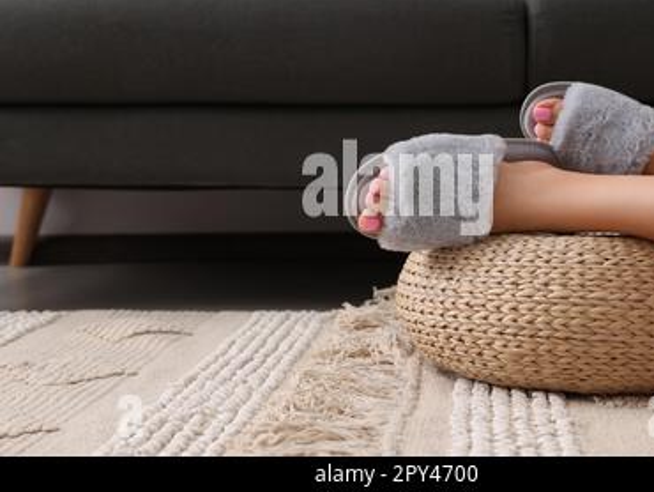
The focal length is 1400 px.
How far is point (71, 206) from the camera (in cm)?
273.7
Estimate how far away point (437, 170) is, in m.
1.36
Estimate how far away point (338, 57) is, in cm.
185.0
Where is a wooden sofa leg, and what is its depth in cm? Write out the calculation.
Position in the image: (29, 223)
Endpoints: (16, 266), (39, 188)
Size in the image = sqrt((39 - 16)**2 + (266 - 188)**2) = 81 px
Physical size ~ 14.6 cm
Depth = focal length * physical size / size in the image = 1400 * 14.6 / 81 = 252.3 cm
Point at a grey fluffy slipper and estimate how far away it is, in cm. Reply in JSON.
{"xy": [624, 131], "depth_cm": 144.2}
